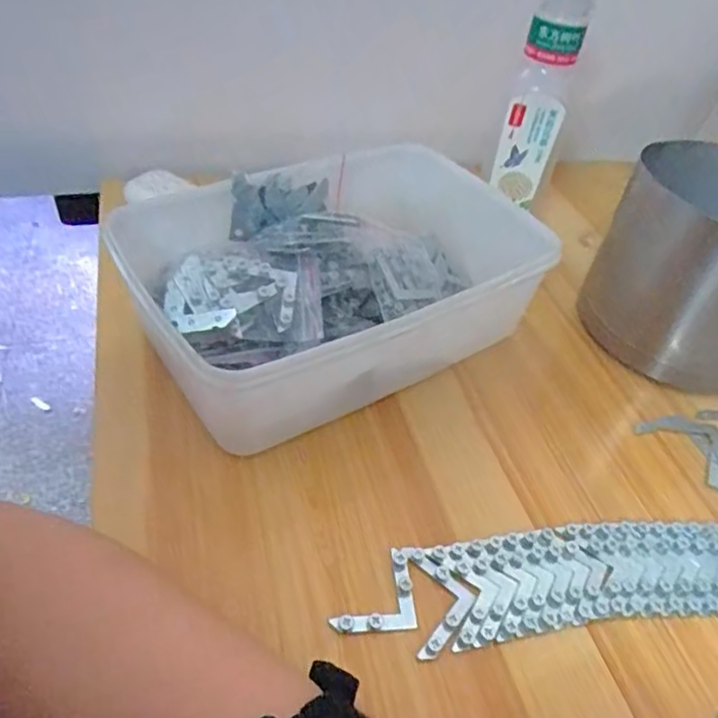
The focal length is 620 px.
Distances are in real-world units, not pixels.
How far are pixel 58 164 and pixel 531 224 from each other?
40.7cm

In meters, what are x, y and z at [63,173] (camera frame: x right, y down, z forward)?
(-0.265, -0.166, 0.554)

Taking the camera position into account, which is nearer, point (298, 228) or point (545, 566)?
point (545, 566)

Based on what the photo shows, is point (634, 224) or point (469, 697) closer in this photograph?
point (469, 697)

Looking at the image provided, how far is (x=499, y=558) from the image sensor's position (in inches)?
13.00

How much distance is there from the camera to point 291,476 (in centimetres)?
35.2

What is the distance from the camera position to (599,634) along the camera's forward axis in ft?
1.003

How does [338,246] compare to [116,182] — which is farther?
[116,182]

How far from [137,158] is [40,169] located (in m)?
0.103

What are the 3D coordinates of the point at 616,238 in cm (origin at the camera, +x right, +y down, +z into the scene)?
(18.9, -8.8, 45.5)

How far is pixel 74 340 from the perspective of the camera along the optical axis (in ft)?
4.840

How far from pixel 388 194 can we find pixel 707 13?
41.7 cm

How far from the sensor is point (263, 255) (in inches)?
15.87

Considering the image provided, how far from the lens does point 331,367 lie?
12.90 inches

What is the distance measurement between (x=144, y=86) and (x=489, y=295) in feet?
0.813

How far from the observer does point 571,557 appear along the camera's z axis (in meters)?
0.337

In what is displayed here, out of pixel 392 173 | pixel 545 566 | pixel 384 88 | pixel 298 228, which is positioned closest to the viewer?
pixel 545 566

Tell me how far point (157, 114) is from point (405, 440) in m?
0.286

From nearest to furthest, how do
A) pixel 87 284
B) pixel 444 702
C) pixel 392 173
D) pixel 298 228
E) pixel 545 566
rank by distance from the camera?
1. pixel 444 702
2. pixel 545 566
3. pixel 298 228
4. pixel 392 173
5. pixel 87 284

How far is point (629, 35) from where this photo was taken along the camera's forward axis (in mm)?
600

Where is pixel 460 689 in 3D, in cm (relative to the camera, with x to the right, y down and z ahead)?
(4.6, 15.2, 28.4)

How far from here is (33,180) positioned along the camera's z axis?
57.3 cm

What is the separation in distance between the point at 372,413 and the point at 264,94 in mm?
236
